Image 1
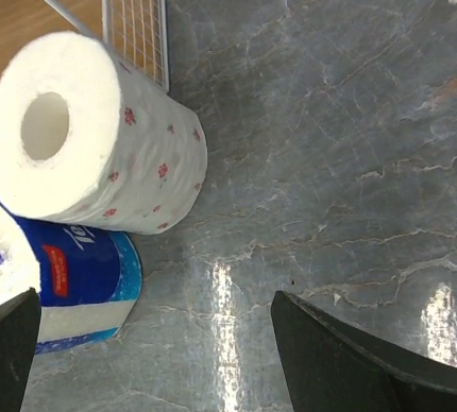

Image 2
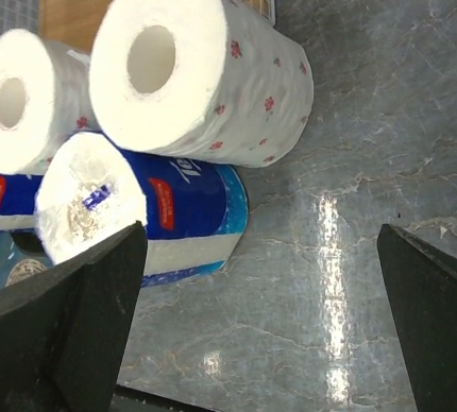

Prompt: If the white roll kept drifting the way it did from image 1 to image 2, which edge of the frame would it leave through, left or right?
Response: Right

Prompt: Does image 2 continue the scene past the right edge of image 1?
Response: No

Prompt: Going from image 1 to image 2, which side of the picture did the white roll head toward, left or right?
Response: Right

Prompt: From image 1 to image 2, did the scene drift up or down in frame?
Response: Up

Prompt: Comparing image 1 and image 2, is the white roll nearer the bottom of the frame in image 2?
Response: No

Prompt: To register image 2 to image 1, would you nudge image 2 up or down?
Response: Down

